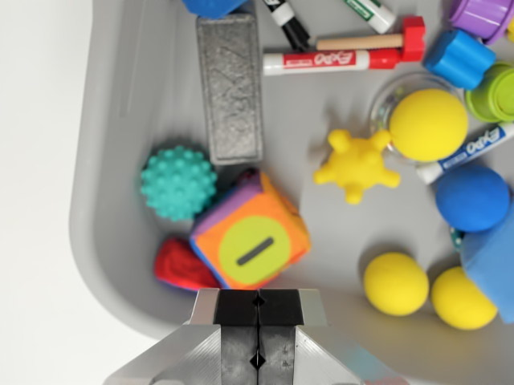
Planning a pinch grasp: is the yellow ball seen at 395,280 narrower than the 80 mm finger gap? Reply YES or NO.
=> YES
